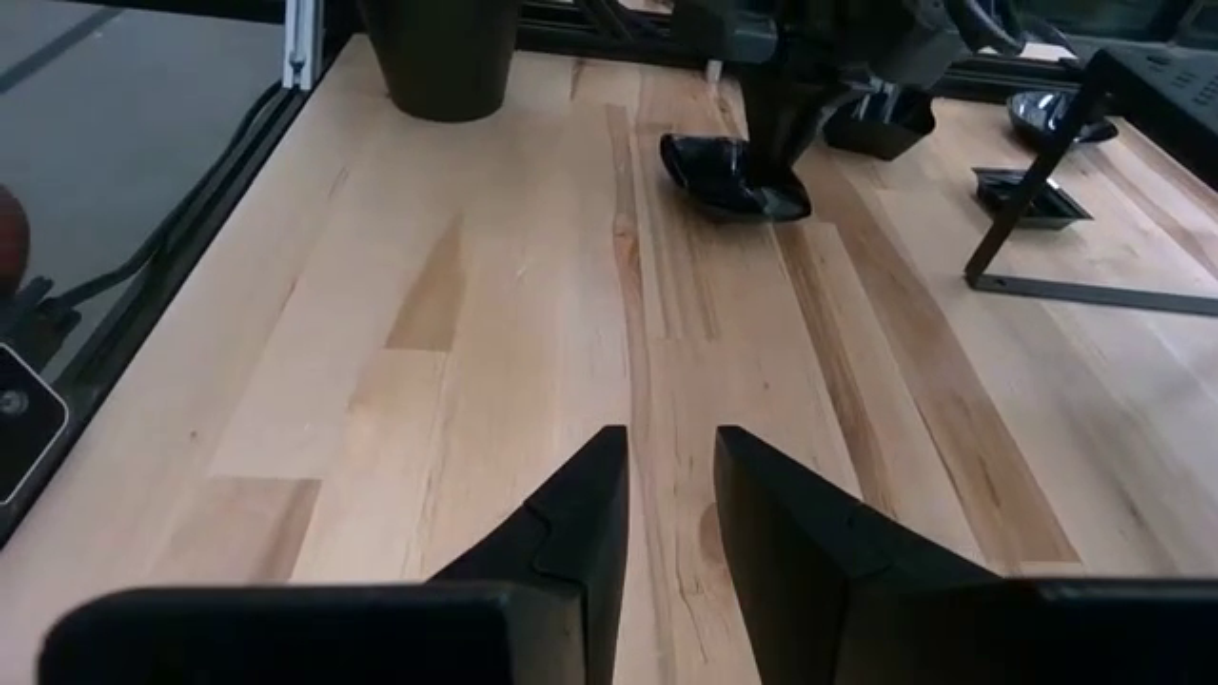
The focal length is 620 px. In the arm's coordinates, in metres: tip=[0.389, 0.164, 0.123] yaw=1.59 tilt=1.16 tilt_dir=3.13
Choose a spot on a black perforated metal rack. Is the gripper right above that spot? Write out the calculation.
Black perforated metal rack: pixel (1161, 84)
Spot straight below the gripper: below the picture
Offset right in the picture ≈ 0.223 m
Offset up in the picture ≈ 0.200 m
Picture right, in the arm's axes = (cos(yaw), sin(yaw)) = (cos(1.59), sin(1.59)) = (-0.019, 1.000)
Picture up, in the arm's axes = (-sin(yaw), cos(yaw)) = (-1.000, -0.019)
Move = offset right × picture right + offset up × picture up = 0.223 × (-0.019, 1.000) + 0.200 × (-1.000, -0.019) = (-0.204, 0.219) m
New position = tip + move = (0.389, 0.164) + (-0.204, 0.219) = (0.185, 0.383) m
Distance to move = √((-0.204)² + 0.219²) = 0.299 m
Lined up (within 0.02 m)? 0.299 ≥ 0.02, so no
